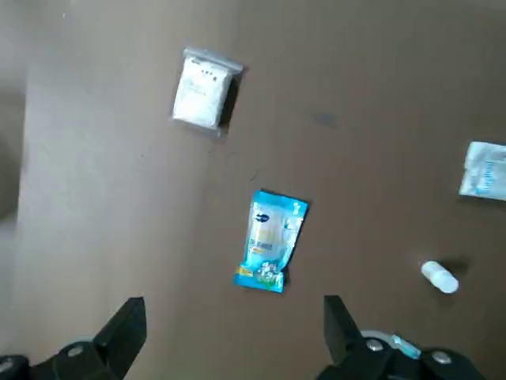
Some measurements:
The medical cotton swabs seen at [270, 241], length end to end?
About 0.177 meters.
How wide is the medical cotton swabs seen at [270, 241], so I know how far to open the claw?
About 0.086 meters.
How far into the scene is the medical cotton swabs seen at [270, 241], counting from the camera?
About 0.535 meters.
